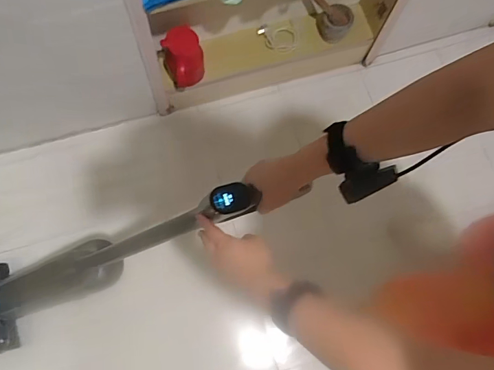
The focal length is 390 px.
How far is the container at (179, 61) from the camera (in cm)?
118.7
